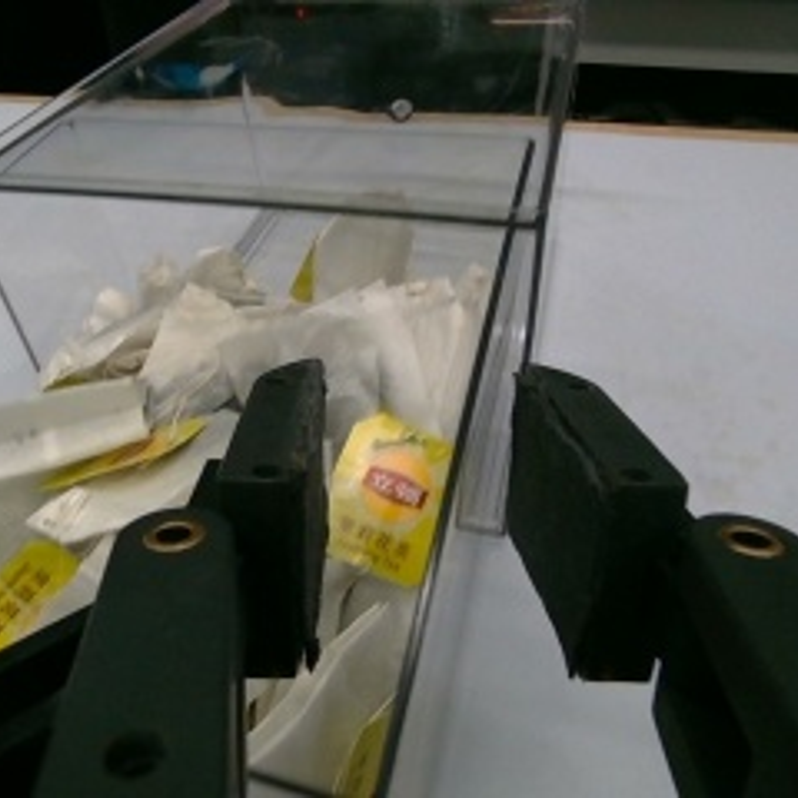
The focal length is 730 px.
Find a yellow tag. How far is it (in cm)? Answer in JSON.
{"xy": [394, 463], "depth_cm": 16.1}
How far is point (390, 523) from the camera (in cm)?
15.8
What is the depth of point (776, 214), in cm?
35.9
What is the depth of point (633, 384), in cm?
27.5
